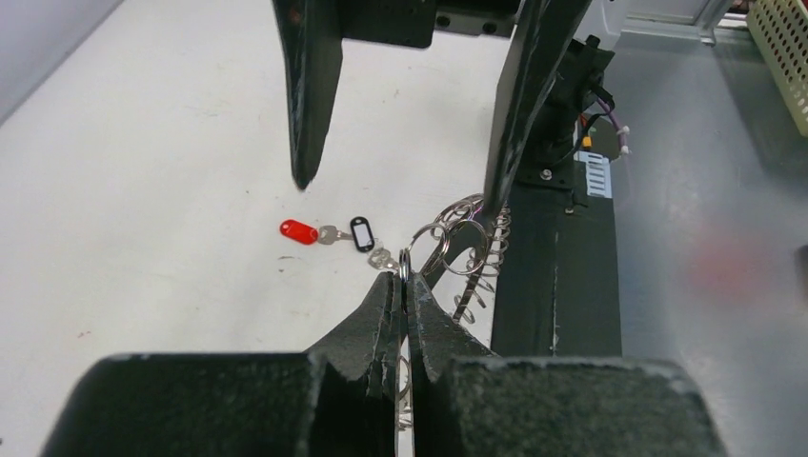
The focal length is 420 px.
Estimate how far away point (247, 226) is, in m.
0.459
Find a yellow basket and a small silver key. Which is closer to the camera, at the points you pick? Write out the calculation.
Yellow basket: at (778, 30), depth ≈ 57.3 cm
Small silver key: at (329, 233), depth ≈ 45.5 cm
Compare the depths: 45.5 < 57.3
Answer: small silver key
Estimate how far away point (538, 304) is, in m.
0.418
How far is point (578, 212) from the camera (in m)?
0.471
